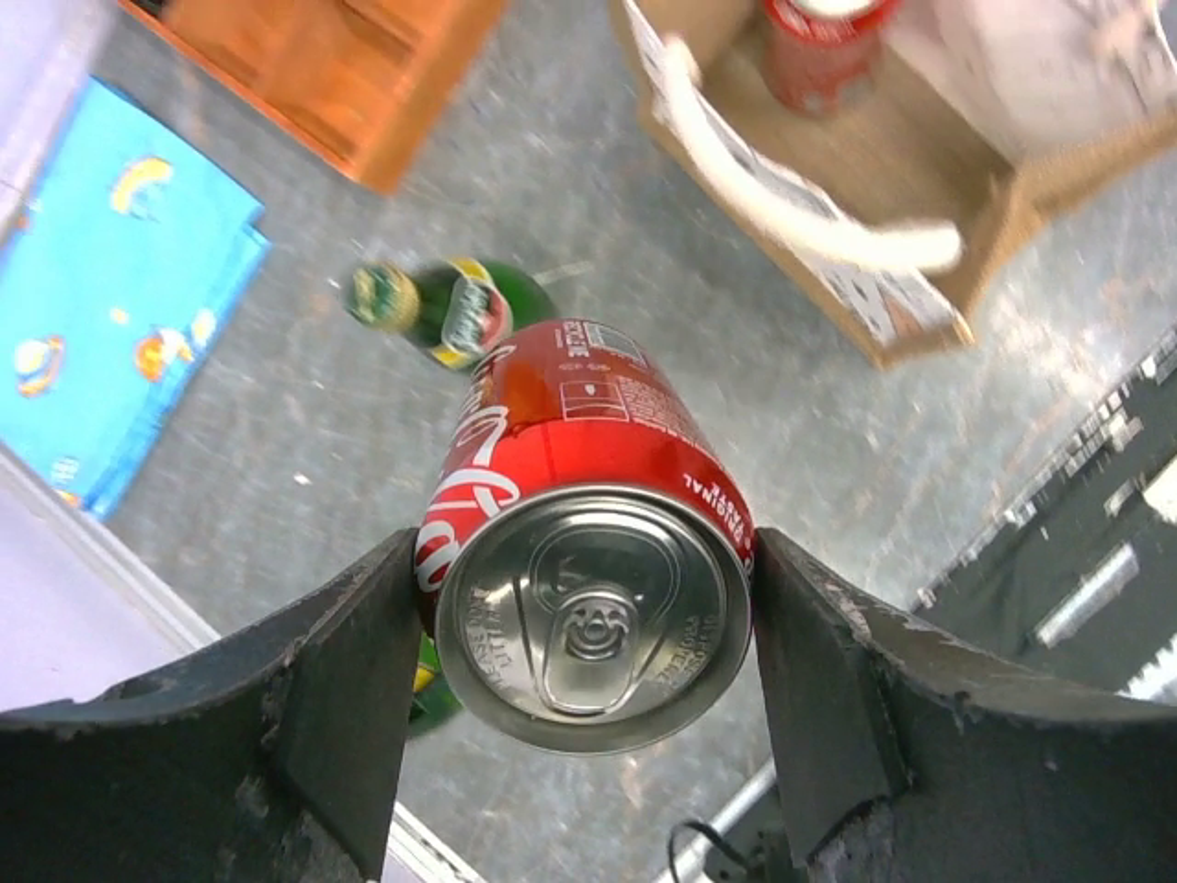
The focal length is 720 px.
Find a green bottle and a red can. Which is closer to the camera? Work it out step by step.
Green bottle: at (455, 308), depth ~ 34.4 cm
Red can: at (585, 534), depth ~ 11.7 cm
Depths: 11.7 < 34.4
Answer: red can
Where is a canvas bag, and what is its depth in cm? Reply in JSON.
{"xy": [843, 184], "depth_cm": 42.3}
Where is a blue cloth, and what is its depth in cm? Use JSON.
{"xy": [133, 262], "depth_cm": 53.2}
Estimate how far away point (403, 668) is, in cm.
12.1
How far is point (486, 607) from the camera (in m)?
0.121
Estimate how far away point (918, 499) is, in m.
0.431
